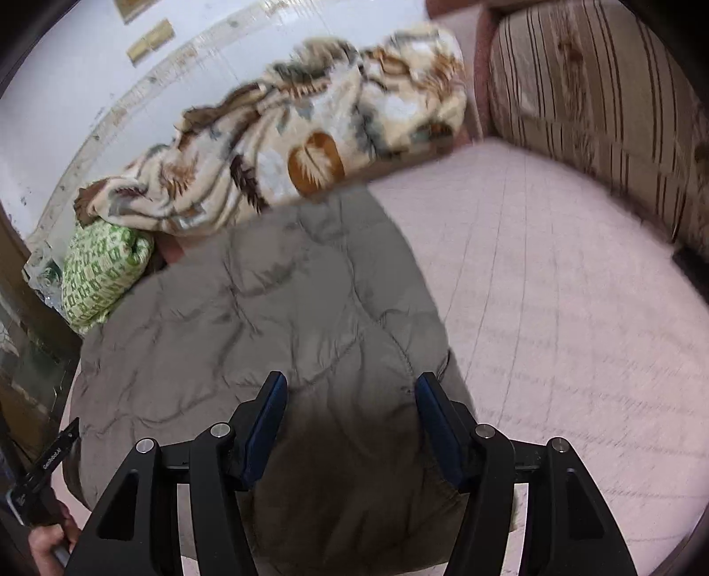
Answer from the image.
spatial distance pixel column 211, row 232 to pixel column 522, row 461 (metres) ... 0.609
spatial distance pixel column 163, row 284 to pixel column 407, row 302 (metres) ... 0.235
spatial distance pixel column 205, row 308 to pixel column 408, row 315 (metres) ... 0.154
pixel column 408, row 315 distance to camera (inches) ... 5.7
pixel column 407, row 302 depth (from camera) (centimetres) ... 14.9
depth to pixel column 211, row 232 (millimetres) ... 516
